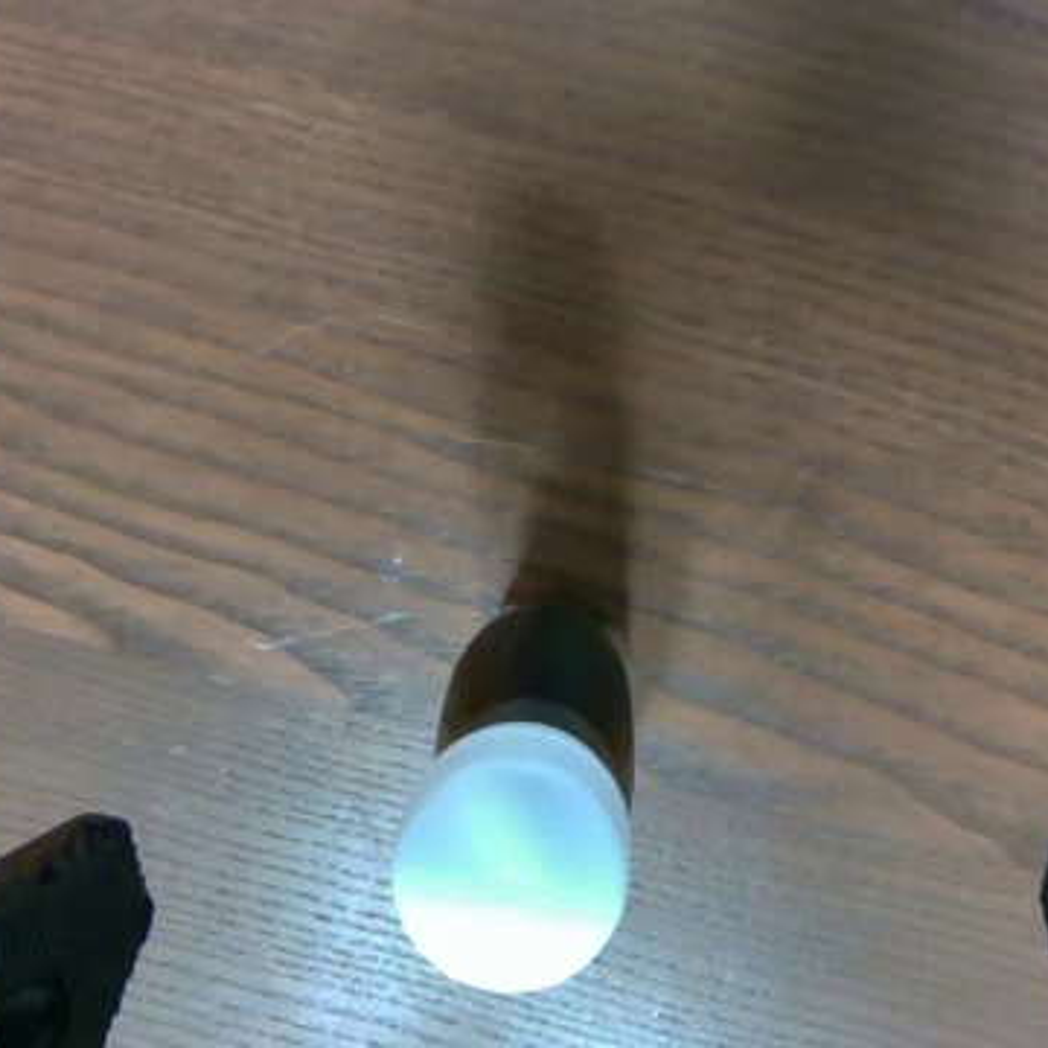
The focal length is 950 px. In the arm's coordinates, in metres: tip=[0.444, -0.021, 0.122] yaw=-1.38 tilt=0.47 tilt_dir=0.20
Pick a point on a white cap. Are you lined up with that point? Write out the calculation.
White cap: pixel (510, 883)
Spot straight below the gripper: (564, 808)
Error right in the image ≈ -0.007 m
Error up in the image ≈ -0.009 m
Image right, in the arm's axes = (cos(yaw), sin(yaw)) = (cos(-1.38), sin(-1.38)) = (0.190, -0.982)
Image up, in the arm's axes = (-sin(yaw), cos(yaw)) = (0.982, 0.190)
Move = error right * image right + error up * image up = -0.007 * (0.190, -0.982) + (-0.009) * (0.982, 0.190) = (-0.010, 0.005) m
New position = tip + move = (0.444, -0.021) + (-0.010, 0.005) = (0.434, -0.016) m
Length of the move = sqrt((-0.010)^2 + 0.005^2) = 0.011 m
Lined up (within 0.02 m)? 0.011 < 0.02, so yes
